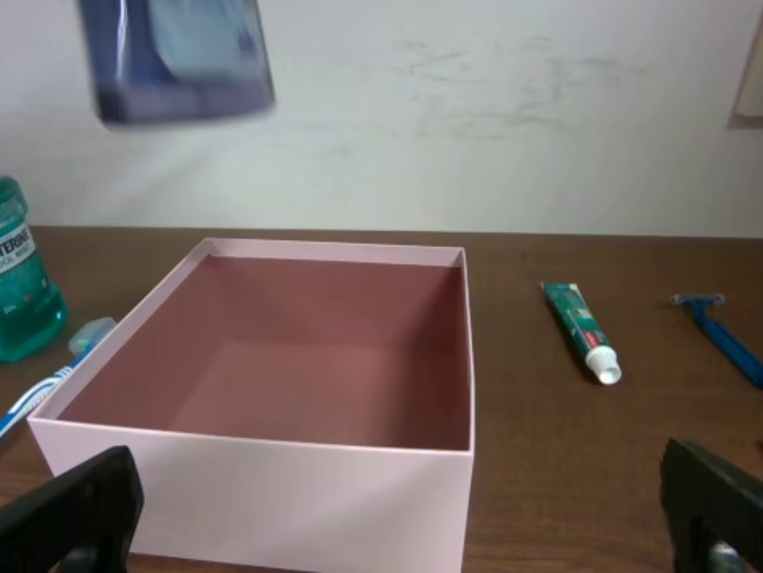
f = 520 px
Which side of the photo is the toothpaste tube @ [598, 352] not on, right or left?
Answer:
left
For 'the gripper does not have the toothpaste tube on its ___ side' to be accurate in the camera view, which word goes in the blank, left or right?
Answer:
left
